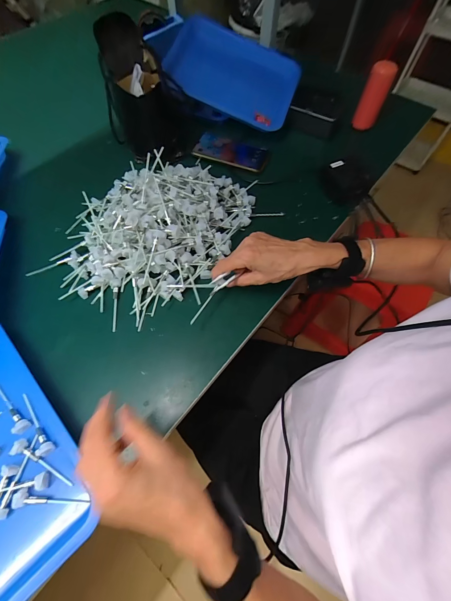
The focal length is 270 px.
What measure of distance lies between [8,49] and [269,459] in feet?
5.546

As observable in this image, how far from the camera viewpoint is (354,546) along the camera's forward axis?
20.7 cm

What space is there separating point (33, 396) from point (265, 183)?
55.4 centimetres

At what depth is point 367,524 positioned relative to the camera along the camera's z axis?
20.3cm

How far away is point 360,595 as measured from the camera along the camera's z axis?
192 millimetres

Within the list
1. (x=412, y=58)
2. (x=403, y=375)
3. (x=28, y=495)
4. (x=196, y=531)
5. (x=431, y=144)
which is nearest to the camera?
(x=196, y=531)

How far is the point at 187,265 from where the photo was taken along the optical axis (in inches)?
17.65

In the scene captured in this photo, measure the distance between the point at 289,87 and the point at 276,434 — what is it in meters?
0.782

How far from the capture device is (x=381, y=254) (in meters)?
0.392

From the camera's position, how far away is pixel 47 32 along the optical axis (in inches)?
42.89

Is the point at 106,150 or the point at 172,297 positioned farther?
the point at 106,150

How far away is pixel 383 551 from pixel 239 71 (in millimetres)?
874

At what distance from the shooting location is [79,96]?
124.9cm

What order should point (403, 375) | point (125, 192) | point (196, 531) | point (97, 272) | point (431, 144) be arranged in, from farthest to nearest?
1. point (431, 144)
2. point (125, 192)
3. point (97, 272)
4. point (403, 375)
5. point (196, 531)

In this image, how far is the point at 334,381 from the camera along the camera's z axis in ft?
1.060

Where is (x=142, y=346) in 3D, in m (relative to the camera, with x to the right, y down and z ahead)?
(-0.128, 0.071, 0.419)

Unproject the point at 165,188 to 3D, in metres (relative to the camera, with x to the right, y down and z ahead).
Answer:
(-0.107, -0.199, 0.480)

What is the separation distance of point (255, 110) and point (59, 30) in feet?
3.343

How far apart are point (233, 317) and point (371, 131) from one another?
2.012 feet

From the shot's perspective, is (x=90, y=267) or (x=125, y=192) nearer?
(x=90, y=267)

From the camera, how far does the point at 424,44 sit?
150.9 cm

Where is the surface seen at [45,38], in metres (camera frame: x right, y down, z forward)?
(-0.725, -1.057, 1.090)

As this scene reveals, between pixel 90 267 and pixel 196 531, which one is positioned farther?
pixel 90 267
